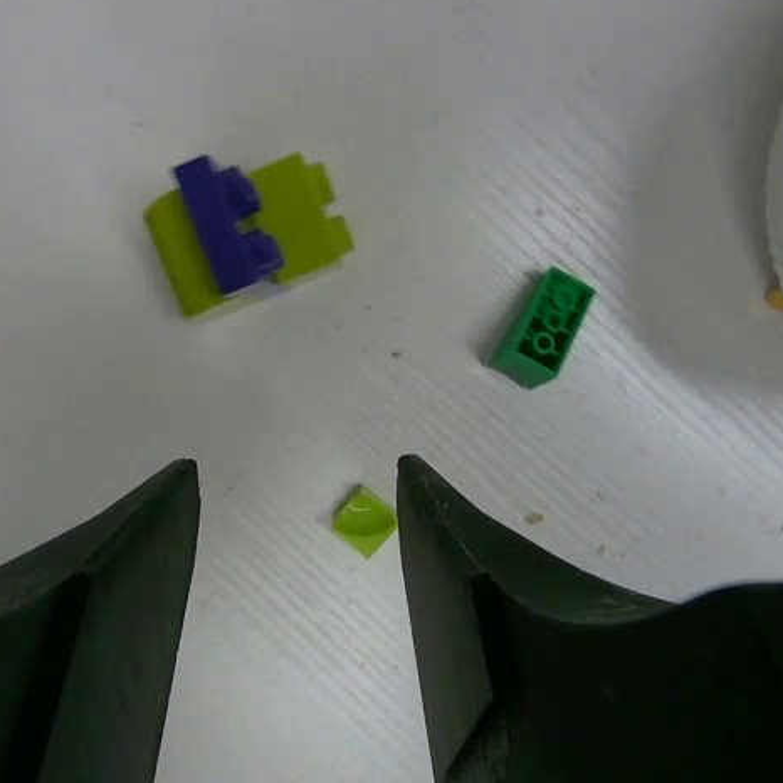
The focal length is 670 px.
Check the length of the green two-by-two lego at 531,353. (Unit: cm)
I'd put the green two-by-two lego at 531,353 at 3.6 cm.

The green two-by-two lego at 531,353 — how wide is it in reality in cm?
1.8 cm

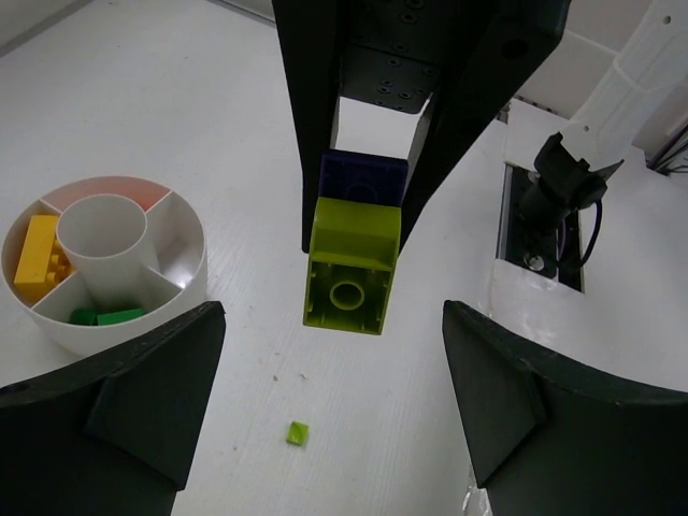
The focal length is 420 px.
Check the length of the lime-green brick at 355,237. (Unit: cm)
I'd put the lime-green brick at 355,237 at 4.8 cm.

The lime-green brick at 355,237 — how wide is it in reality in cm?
2.9 cm

